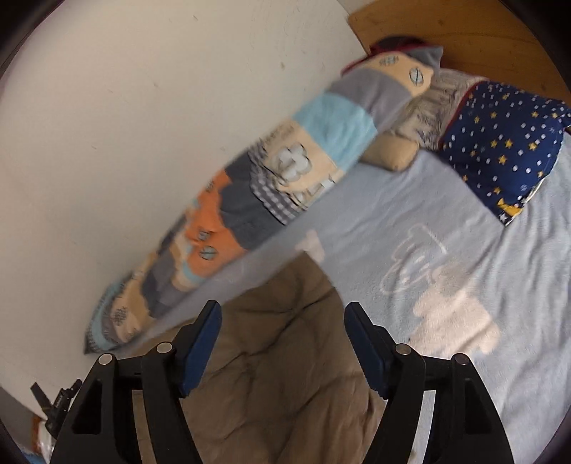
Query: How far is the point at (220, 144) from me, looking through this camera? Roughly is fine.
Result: 87cm
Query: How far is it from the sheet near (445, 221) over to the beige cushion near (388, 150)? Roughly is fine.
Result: 24cm
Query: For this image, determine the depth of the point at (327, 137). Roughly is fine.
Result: 43cm
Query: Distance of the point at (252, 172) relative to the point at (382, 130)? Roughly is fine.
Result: 37cm
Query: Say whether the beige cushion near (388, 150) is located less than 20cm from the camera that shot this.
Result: no
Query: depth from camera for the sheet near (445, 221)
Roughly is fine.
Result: 27cm
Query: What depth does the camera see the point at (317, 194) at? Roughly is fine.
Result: 53cm
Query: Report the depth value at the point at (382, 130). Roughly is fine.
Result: 42cm
